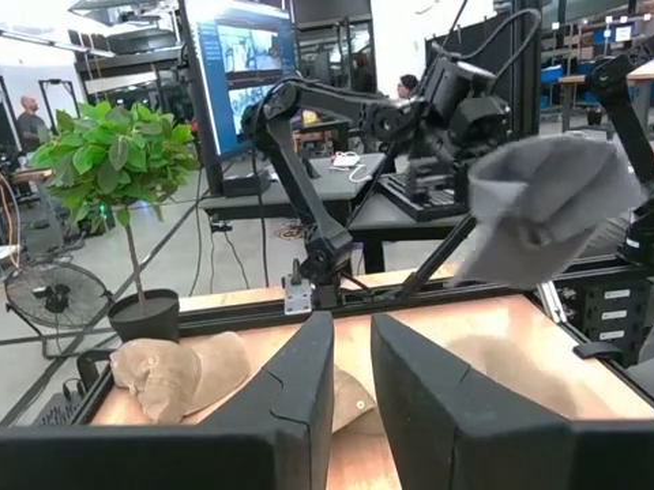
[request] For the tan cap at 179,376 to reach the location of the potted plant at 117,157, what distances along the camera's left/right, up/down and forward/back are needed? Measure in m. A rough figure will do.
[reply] 0.07 to the left / 0.29 up / 0.03 back
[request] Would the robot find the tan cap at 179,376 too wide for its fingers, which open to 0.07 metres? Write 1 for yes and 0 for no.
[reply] 1
